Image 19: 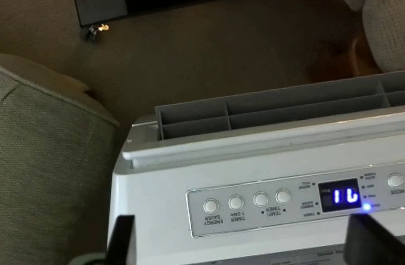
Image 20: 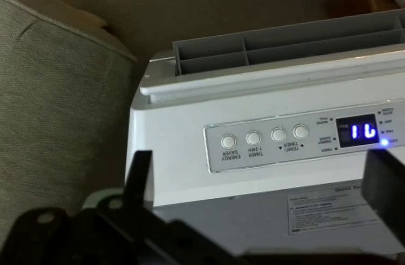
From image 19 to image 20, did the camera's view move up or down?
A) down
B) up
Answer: A
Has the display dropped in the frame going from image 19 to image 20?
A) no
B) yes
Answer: A
